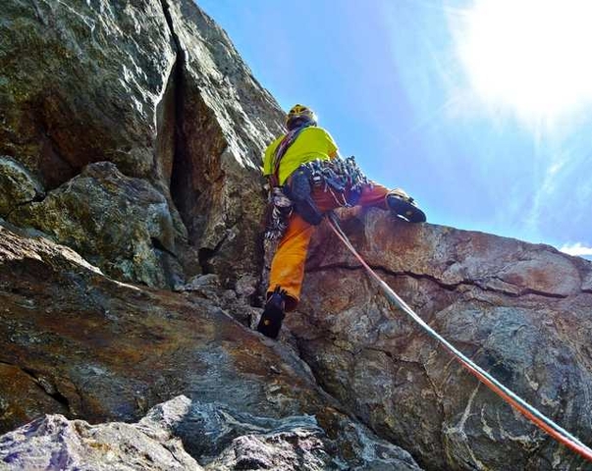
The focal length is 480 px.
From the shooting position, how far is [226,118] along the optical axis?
25.2ft

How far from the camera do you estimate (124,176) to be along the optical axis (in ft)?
19.0

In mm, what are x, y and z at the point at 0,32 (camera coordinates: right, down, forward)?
(-3255, -2233, 5293)

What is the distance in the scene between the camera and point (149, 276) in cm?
518

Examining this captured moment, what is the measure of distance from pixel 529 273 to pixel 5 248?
16.1 ft

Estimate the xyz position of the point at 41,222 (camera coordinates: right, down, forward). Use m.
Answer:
(-2.56, -0.13, 4.83)

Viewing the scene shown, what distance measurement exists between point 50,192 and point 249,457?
3.89 metres

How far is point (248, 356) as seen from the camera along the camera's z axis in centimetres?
411

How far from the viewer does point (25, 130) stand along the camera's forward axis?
535 cm

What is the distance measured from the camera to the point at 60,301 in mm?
3863

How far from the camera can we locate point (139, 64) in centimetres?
649

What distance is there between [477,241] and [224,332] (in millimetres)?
3010

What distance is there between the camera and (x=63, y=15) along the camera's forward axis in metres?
5.84

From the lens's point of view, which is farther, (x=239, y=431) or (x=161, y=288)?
(x=161, y=288)

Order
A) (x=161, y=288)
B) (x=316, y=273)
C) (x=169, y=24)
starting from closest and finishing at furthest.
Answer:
(x=161, y=288), (x=316, y=273), (x=169, y=24)

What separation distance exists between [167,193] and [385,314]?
3.36 m

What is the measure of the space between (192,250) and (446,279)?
319cm

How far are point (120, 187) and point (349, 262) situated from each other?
9.38 ft

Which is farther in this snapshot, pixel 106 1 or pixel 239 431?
pixel 106 1

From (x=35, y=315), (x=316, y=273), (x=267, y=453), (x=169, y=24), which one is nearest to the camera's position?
(x=267, y=453)

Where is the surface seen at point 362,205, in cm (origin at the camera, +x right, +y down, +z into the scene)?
(86, -39, 621)

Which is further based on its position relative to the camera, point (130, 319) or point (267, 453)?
point (130, 319)

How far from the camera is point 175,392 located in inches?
135
